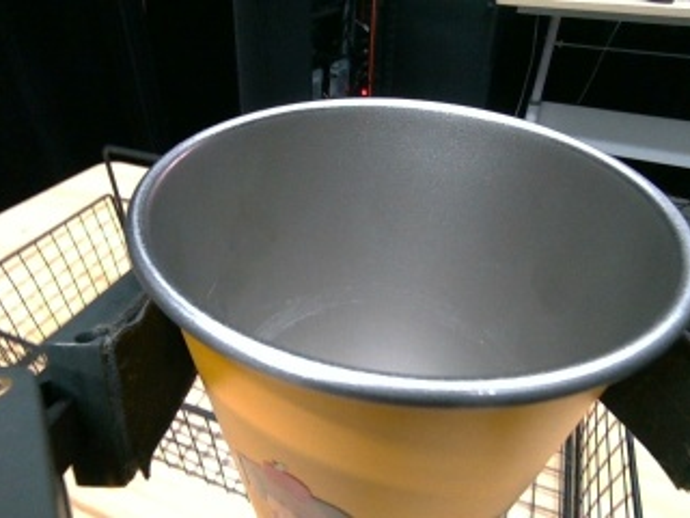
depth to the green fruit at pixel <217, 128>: Not visible.
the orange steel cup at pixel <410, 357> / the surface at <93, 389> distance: 0.08 metres.
